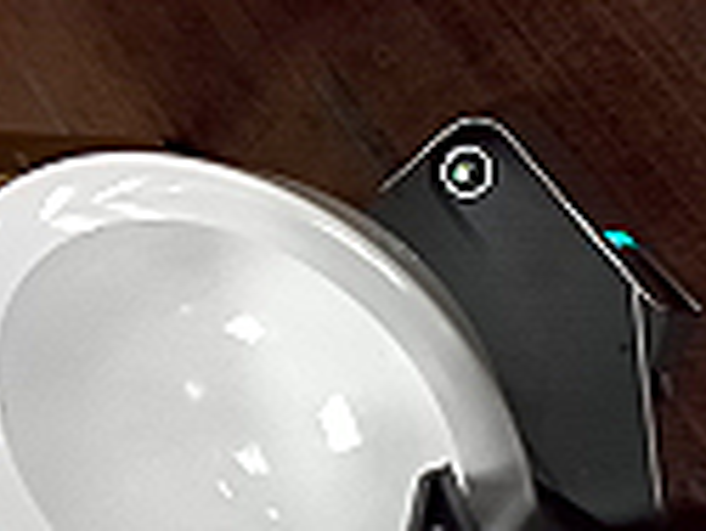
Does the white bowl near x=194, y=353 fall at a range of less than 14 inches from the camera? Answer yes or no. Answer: Yes
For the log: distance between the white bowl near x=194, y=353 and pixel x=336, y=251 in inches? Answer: 2.8 inches
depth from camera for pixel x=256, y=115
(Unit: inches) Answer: 38.8 inches
